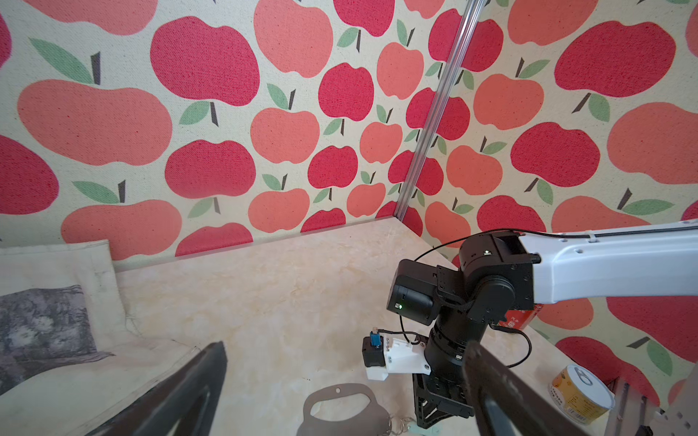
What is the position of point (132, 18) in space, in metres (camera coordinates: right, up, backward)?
(-0.320, 0.277, -0.369)

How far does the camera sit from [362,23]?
603mm

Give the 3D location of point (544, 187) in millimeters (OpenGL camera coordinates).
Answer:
(544, 67, -665)

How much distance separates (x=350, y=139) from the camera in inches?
29.42

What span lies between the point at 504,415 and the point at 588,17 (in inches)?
34.06

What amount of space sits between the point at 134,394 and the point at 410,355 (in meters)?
0.340

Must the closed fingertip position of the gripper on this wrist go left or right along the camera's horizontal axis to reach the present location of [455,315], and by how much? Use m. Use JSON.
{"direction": "right", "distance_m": 0.126}

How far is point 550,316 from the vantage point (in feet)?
2.237

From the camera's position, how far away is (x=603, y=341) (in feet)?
1.969

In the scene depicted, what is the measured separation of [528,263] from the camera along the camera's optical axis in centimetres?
23.1

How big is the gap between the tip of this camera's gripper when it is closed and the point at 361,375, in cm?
42.1

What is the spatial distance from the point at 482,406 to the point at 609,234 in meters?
0.281

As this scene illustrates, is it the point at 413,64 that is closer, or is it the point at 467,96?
the point at 413,64

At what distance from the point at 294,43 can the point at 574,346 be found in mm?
991

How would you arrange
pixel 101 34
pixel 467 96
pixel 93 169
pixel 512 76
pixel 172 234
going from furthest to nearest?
pixel 467 96 → pixel 512 76 → pixel 172 234 → pixel 93 169 → pixel 101 34

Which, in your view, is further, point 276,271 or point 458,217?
point 458,217

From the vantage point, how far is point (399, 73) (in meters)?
0.740

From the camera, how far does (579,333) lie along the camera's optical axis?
635 millimetres

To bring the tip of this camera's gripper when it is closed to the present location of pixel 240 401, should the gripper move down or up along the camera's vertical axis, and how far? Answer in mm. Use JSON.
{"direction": "down", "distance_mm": 219}

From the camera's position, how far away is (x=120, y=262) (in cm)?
52.0

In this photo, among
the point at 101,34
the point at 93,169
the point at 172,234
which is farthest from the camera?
the point at 172,234

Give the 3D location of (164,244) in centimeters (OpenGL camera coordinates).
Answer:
(-41.0, -6.6, -55.6)

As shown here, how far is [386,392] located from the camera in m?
0.433

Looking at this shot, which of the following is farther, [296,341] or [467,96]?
[467,96]

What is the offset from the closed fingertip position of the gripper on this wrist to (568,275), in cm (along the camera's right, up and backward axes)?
(20.8, -0.3, -13.2)

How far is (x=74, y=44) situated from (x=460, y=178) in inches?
37.06

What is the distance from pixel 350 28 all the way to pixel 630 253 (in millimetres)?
634
